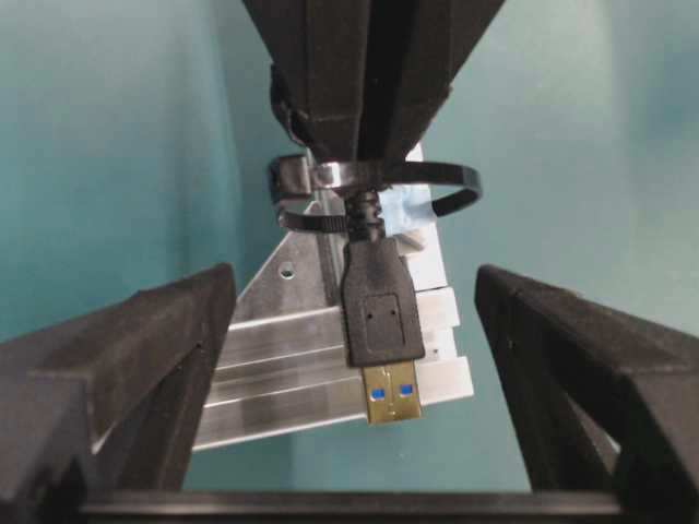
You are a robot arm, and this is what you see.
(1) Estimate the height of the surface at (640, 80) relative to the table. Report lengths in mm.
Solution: 0 mm.
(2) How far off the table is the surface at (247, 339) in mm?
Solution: 28 mm.
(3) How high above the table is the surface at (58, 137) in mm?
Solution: 0 mm.
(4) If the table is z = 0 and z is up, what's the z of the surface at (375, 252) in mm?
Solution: 63 mm.
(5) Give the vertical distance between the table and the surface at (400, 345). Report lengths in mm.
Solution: 64 mm.
